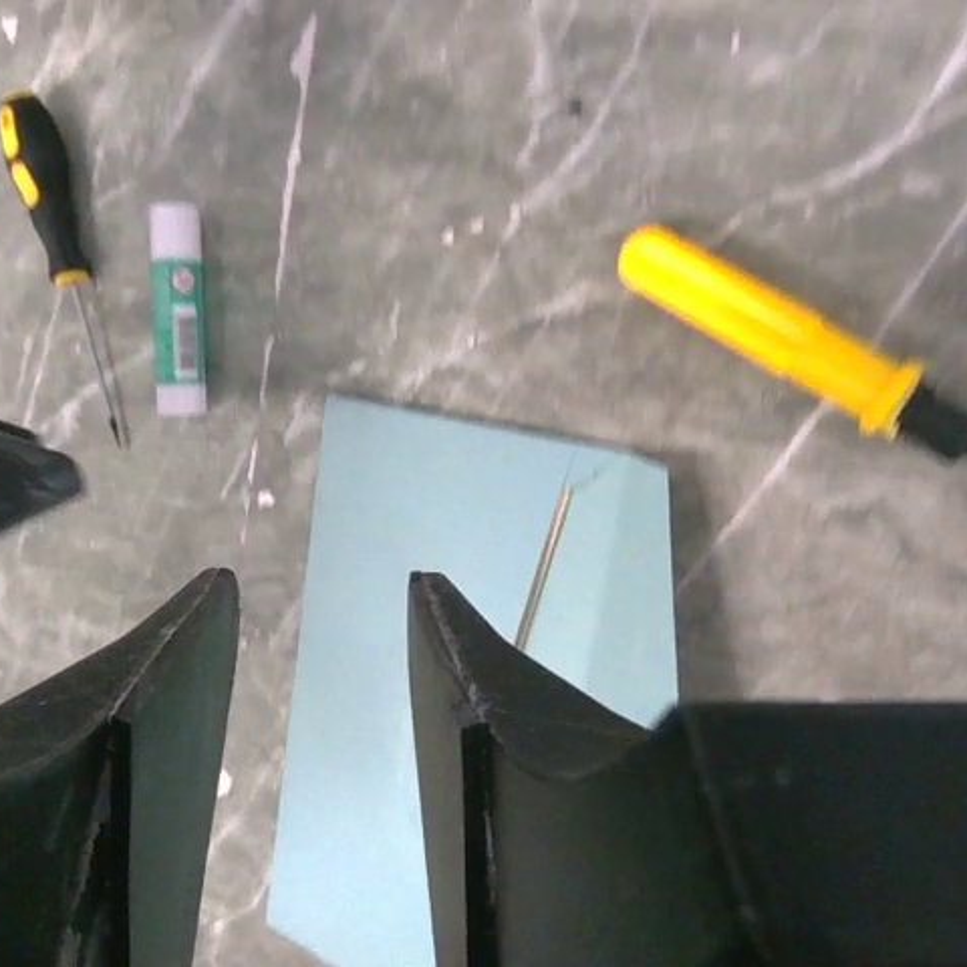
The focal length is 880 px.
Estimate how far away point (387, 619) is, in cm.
31.3
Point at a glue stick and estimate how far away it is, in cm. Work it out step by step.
Position in the image: (178, 246)
Edge pixels: (174, 203), (182, 415)
Span in the image = √((182 - 174)² + (415 - 203)²) = 212 px
Real span ≈ 8.1 cm
Depth = focal length · real span / span in the image = 880 · 8.1 / 212 = 33.6 cm
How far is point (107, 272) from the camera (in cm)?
38.3
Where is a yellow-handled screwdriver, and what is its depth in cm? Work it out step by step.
Position in the image: (35, 150)
Edge pixels: (15, 92), (126, 425)
Span in the image = √((126 - 15)² + (425 - 92)²) = 351 px
Real span ≈ 14.9 cm
Depth = focal length · real span / span in the image = 880 · 14.9 / 351 = 37.4 cm
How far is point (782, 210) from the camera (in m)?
0.234
